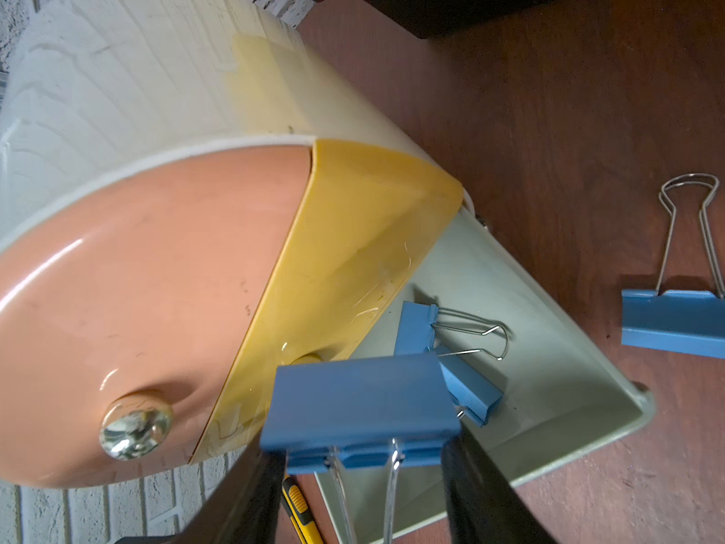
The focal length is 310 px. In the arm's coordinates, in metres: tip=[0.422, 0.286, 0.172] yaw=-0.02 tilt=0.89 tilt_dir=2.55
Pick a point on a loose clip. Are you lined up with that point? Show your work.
Loose clip: at (701, 325)
Where the gripper would land if lowered vertically: (533, 347)
Gap right in the picture ≈ 0.074 m
Gap up in the picture ≈ 0.025 m
Picture right, in the arm's axes = (cos(yaw), sin(yaw)) = (cos(-0.02), sin(-0.02)) = (1.000, -0.020)
Picture up, in the arm's axes = (-sin(yaw), cos(yaw)) = (0.020, 1.000)
Move = gap right × picture right + gap up × picture up = 0.074 × (1.000, -0.020) + 0.025 × (0.020, 1.000) = (0.074, 0.024) m
Target = tip + move = (0.422, 0.286) + (0.074, 0.024) = (0.496, 0.310) m
Length of the move = √(0.074² + 0.024²) = 0.078 m
Lined up (within 0.02 m)? 0.078 ≥ 0.02, so no
